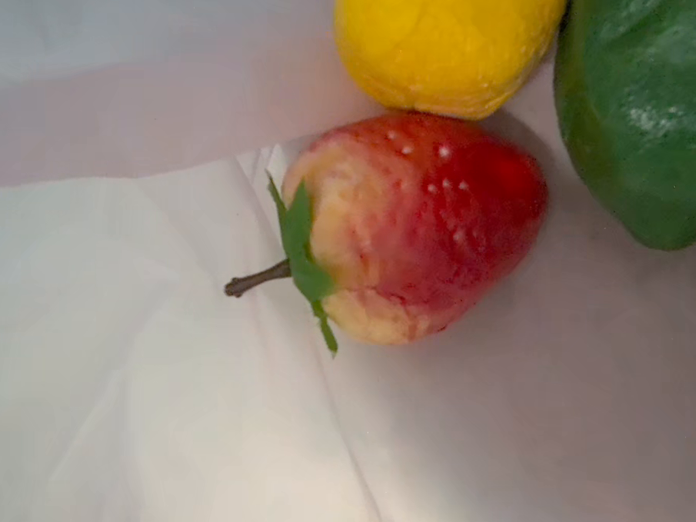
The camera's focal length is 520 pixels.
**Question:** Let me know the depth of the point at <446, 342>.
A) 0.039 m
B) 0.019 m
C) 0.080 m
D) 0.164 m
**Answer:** D

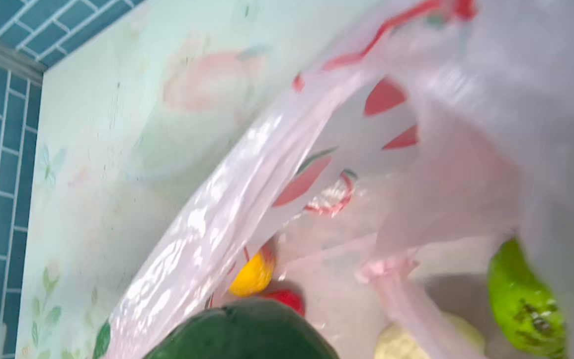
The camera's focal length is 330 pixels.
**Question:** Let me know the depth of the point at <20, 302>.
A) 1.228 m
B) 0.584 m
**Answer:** B

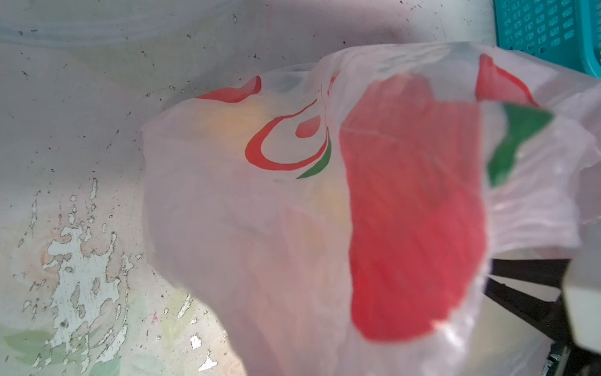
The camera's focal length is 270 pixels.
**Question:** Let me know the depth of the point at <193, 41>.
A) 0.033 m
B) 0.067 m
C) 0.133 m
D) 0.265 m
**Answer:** D

